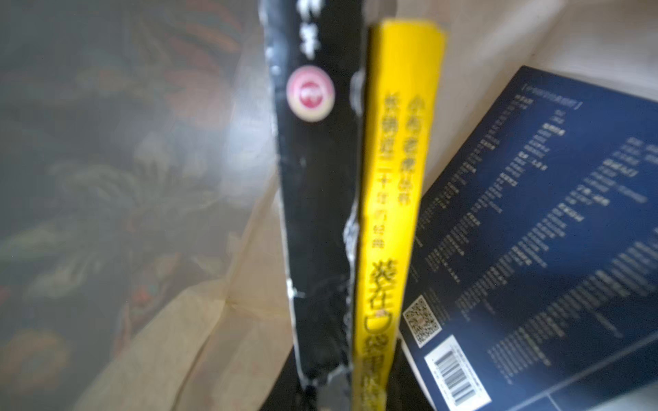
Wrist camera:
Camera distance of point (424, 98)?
About 1.8 in.
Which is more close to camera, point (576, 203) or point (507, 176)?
Point (576, 203).
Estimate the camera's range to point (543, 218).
About 4.9 in.
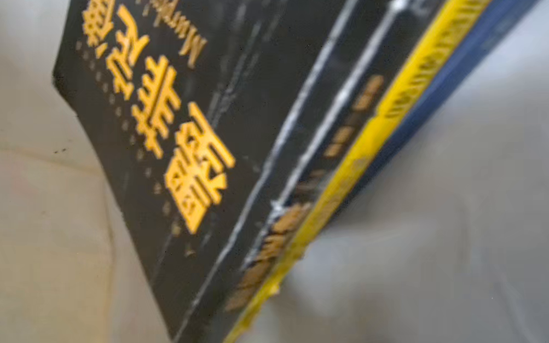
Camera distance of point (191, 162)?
About 4.0 in.
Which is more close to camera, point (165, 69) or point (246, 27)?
Point (246, 27).
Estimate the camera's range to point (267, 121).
About 3.2 in.
